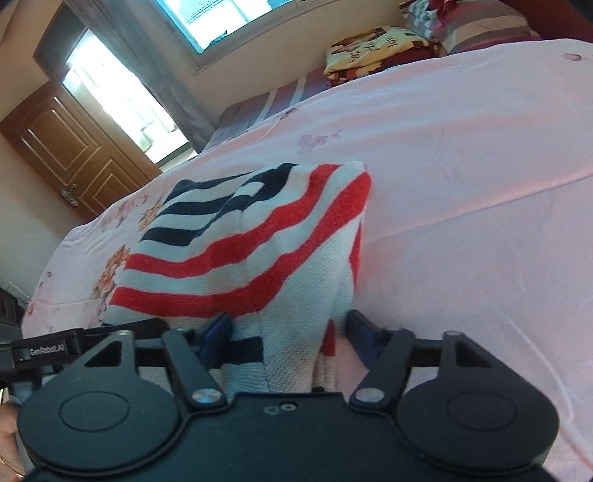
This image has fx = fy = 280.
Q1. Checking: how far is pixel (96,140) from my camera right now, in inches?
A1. Its depth is about 74.8 in.

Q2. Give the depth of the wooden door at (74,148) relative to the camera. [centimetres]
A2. Approximately 170.8 cm.

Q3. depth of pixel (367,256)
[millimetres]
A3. Pixel (367,256) sits about 169 mm away.

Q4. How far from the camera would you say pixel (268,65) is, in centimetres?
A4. About 146.5 cm.

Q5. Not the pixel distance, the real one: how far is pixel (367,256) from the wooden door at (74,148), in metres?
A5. My estimate is 2.599 m.

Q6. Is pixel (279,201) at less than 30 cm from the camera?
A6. yes

